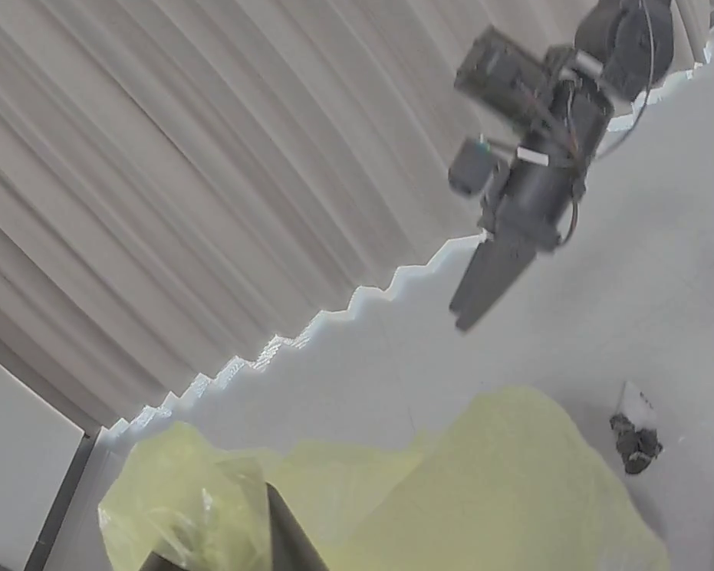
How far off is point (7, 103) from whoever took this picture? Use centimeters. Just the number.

94.2

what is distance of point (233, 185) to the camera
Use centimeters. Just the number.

126.2

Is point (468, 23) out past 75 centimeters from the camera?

Yep

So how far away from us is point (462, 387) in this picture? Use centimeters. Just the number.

110.0

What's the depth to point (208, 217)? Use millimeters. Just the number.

1325

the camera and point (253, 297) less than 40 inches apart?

Nope

